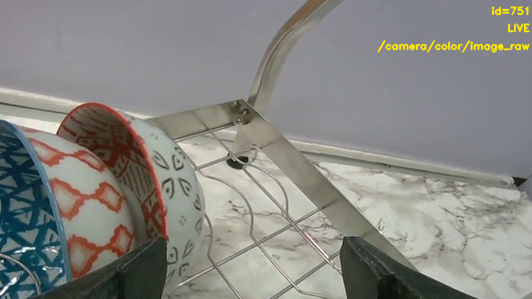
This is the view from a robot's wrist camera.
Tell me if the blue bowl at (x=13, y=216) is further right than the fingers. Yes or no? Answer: no
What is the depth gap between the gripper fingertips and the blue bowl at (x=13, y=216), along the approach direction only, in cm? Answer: 4.4
